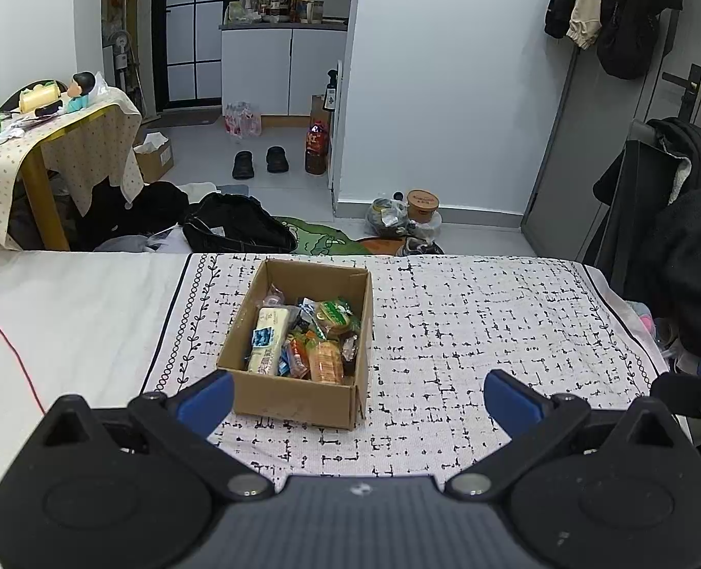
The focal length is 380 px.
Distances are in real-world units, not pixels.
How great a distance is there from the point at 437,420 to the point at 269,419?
0.697ft

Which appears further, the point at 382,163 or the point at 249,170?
the point at 249,170

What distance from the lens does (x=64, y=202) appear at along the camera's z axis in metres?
1.131

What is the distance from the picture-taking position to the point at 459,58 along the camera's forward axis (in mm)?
1248

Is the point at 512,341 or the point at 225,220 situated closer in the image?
the point at 512,341

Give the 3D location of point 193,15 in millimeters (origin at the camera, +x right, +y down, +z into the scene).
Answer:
(-1284, -2159, 2308)

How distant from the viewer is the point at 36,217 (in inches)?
30.50

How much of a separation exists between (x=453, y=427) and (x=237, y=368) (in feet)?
0.924

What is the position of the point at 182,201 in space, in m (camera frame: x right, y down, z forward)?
(-0.735, -0.360, 1.530)

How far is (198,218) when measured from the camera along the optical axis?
1187 millimetres

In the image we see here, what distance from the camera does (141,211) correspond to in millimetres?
1361

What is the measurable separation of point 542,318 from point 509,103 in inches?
46.57

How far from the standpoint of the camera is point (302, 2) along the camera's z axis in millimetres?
2081

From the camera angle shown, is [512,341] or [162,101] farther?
[162,101]

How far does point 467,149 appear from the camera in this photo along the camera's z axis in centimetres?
152.1

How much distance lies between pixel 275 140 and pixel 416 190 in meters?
1.183

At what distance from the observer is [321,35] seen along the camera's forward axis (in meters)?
2.147
